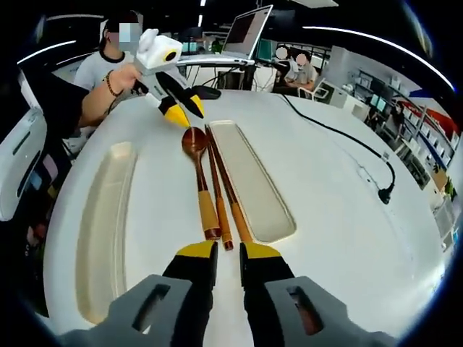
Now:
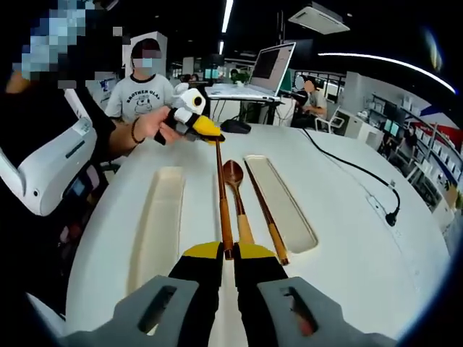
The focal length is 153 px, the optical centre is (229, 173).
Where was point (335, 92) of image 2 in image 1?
[319, 65]
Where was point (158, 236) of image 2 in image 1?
[106, 224]
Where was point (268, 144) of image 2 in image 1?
[239, 109]
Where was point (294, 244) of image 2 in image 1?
[264, 229]
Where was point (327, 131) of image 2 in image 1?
[310, 99]
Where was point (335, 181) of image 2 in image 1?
[318, 149]
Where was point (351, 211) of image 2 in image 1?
[338, 185]
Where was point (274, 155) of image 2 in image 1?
[245, 120]
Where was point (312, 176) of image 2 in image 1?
[290, 142]
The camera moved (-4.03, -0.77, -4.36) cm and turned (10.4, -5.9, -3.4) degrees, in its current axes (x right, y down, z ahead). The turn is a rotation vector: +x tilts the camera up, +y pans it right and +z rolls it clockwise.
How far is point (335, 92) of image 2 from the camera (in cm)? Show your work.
Match in image 1: (319, 65)
Lens distortion: too large to triangulate
Depth ≈ 386.3 cm
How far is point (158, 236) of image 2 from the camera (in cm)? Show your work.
Match in image 1: (106, 224)
Lens distortion: too large to triangulate
Depth ≈ 17.4 cm
